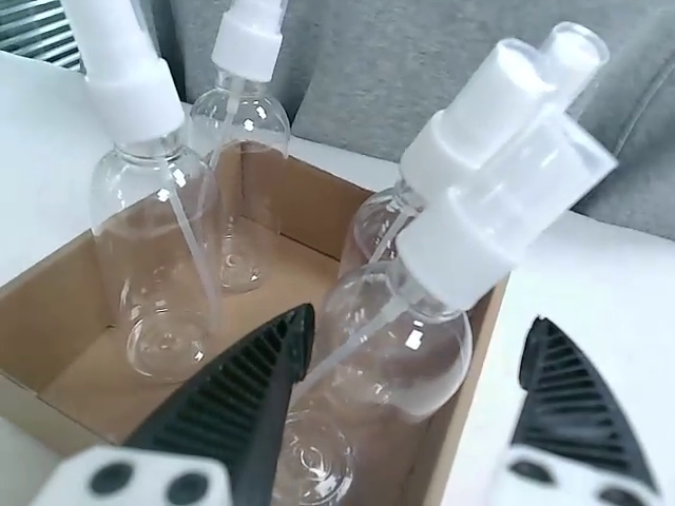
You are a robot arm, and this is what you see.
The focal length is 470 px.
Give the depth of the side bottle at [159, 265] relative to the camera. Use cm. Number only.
15.9
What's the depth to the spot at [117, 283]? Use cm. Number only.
16.7
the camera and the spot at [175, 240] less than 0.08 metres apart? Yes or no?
No
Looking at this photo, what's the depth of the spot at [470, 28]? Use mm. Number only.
254
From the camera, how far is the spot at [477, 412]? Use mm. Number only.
219
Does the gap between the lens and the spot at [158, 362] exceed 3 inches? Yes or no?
Yes
